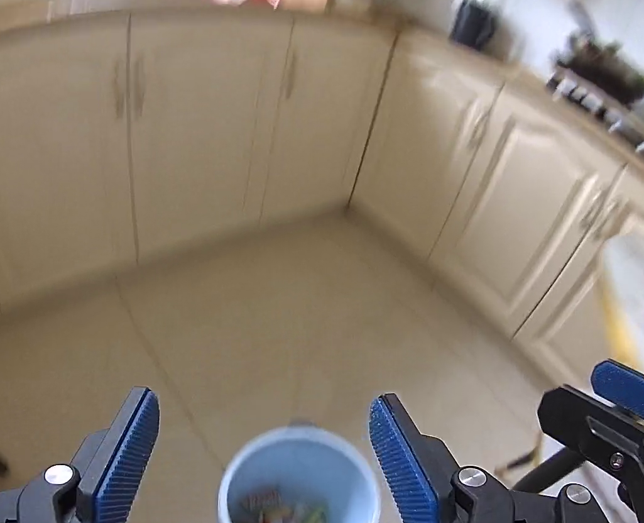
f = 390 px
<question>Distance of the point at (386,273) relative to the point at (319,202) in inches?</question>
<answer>13.9 inches</answer>
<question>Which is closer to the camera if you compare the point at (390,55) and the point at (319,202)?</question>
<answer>the point at (390,55)</answer>
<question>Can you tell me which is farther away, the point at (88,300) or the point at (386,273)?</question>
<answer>the point at (386,273)</answer>
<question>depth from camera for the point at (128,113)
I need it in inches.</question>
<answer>29.5 inches</answer>
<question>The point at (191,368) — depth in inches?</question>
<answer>37.1 inches</answer>
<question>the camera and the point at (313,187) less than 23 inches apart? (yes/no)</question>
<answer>no</answer>
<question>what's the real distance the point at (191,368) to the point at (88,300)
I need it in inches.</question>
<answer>15.3 inches</answer>
